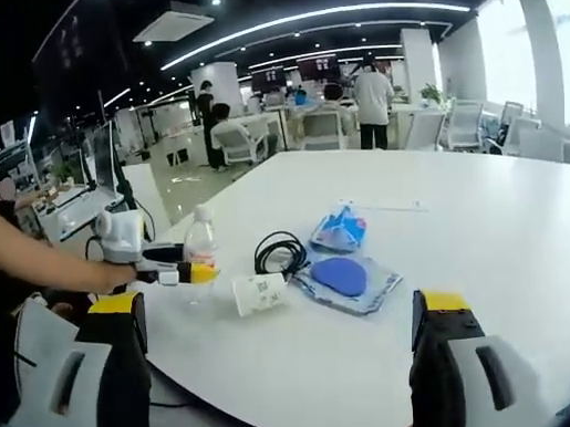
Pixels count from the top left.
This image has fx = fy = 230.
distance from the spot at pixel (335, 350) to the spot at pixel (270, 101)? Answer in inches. Roughly 155.5 in.
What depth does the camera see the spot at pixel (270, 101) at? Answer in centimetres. Depth: 362.6 cm.
